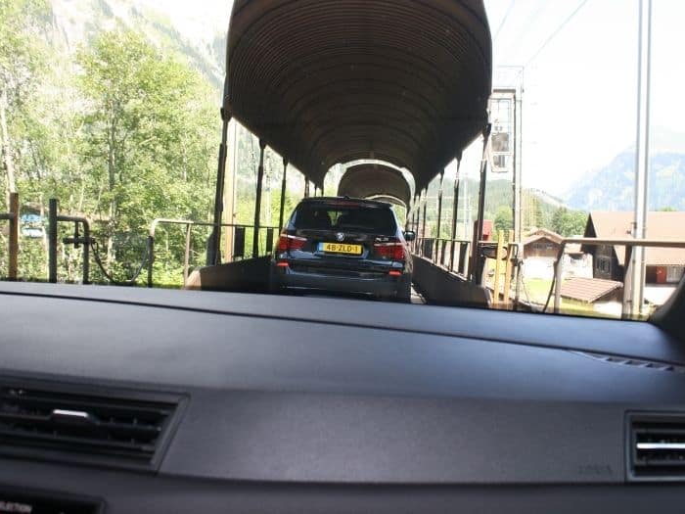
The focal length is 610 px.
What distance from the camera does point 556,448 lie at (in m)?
1.46

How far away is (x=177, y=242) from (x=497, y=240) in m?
5.42

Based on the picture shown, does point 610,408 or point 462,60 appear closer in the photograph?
point 610,408

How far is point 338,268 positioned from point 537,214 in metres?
2.32

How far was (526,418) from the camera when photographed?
151 cm

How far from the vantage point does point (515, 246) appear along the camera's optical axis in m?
10.0

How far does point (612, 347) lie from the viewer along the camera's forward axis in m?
2.26

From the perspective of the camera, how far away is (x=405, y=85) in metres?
12.6

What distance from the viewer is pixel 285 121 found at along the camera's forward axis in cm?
1406

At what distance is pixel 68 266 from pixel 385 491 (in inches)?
214

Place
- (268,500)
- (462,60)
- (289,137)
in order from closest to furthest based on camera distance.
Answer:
1. (268,500)
2. (462,60)
3. (289,137)

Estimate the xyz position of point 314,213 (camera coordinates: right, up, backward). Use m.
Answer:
(-0.35, 0.54, -7.58)

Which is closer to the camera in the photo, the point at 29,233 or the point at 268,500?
the point at 268,500

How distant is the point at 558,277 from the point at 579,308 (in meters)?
1.18

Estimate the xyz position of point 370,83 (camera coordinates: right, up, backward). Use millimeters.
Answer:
(588, 3666, -12941)

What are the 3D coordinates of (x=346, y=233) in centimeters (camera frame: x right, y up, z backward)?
(5, 28, -726)

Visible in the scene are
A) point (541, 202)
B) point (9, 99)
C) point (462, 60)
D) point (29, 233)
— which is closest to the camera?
point (541, 202)

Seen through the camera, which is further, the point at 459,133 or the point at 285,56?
the point at 459,133

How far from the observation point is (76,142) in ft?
33.7

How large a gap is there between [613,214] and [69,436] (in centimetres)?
343

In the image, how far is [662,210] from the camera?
3.02 meters

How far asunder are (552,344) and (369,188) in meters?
34.3

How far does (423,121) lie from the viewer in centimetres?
1488
